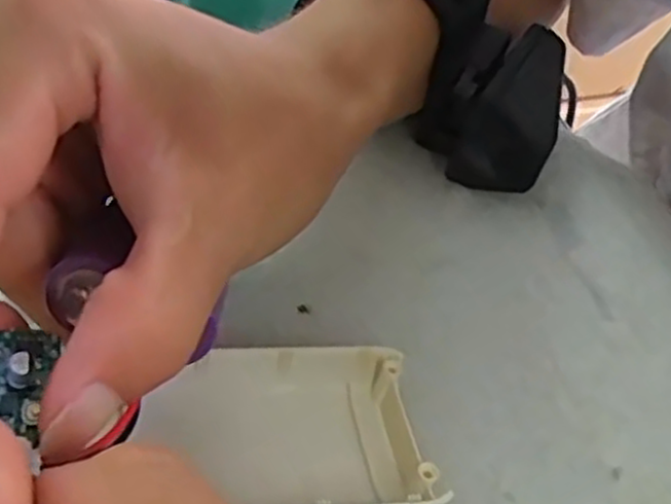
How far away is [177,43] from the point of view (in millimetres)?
154

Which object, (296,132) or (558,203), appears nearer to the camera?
(296,132)

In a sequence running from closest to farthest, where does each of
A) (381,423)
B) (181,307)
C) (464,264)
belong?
(181,307) < (381,423) < (464,264)

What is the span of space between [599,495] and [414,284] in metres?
0.077

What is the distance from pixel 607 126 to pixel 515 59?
4.05 inches

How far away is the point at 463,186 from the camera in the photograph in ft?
0.860

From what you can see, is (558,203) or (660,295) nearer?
(660,295)

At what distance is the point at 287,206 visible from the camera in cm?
16.8

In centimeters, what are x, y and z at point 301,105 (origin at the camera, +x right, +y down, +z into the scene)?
(-0.8, -3.3, 17.2)

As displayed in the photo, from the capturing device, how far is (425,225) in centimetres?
24.9

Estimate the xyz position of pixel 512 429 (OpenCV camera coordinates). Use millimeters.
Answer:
(44, 44, 195)

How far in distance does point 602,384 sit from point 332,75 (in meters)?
0.106

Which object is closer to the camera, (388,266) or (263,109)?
(263,109)

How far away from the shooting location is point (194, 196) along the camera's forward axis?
0.148 meters

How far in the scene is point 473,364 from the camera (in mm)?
210

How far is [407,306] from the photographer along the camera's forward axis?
0.224 m

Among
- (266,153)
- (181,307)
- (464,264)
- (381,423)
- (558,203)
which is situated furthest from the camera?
(558,203)

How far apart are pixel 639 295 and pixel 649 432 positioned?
0.159ft

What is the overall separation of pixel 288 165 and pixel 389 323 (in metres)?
0.070

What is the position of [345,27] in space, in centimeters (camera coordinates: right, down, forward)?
(0.3, -6.0, 20.7)

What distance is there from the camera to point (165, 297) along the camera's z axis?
137 millimetres

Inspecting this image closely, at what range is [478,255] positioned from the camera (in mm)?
241

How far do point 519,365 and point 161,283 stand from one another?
111 millimetres
